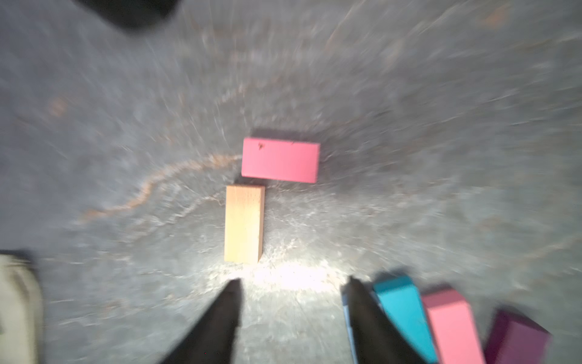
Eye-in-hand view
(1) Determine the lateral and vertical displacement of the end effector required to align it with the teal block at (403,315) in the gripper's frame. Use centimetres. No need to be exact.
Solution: The sideways and vertical offset from the gripper's axis to the teal block at (403,315) is 9 centimetres right and 7 centimetres down.
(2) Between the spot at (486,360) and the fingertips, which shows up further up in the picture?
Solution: The fingertips are further up in the picture.
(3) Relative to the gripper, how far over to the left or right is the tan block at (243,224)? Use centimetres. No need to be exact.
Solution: I'd say 4 centimetres left.
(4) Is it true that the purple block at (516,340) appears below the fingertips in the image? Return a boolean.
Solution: True.
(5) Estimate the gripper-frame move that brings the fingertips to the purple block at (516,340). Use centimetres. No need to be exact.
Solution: Go 17 centimetres right, 8 centimetres down and 3 centimetres forward.
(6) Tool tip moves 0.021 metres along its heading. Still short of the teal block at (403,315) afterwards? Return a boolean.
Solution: true
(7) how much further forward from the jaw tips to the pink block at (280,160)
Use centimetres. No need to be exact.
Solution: Roughly 9 centimetres ahead of the tips.
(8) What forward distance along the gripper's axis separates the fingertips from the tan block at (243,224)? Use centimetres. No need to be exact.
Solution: Estimated 7 centimetres.
